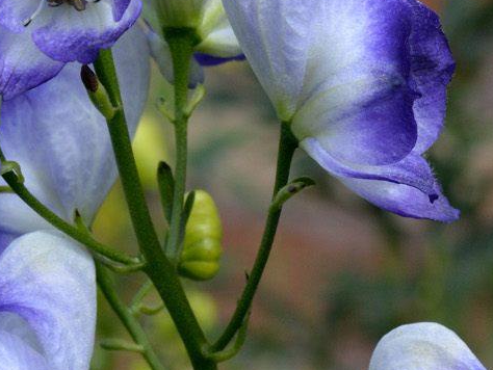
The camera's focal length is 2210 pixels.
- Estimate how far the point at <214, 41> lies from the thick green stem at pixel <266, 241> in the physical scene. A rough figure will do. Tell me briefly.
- Straight line: 3 cm.
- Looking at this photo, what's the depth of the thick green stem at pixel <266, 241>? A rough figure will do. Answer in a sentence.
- The thick green stem at pixel <266, 241> sits about 22 cm away.
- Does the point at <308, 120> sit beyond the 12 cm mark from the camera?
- Yep.
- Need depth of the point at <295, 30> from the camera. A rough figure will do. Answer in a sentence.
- That's 23 cm.
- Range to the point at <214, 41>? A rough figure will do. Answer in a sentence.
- I'd estimate 25 cm.
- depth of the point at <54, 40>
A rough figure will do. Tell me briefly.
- Estimated at 22 cm.
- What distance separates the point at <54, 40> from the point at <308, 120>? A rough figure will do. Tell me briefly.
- Just about 3 cm.
